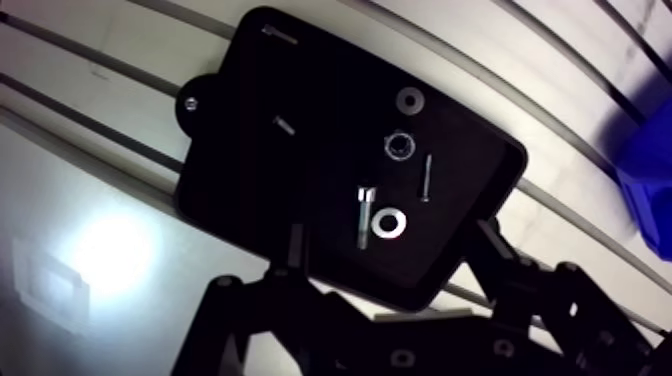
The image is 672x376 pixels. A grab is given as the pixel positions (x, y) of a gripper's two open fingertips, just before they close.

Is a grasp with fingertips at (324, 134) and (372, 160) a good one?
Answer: No

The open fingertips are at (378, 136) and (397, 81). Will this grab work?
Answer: No

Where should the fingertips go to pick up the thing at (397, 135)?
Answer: [[370, 158], [425, 125]]

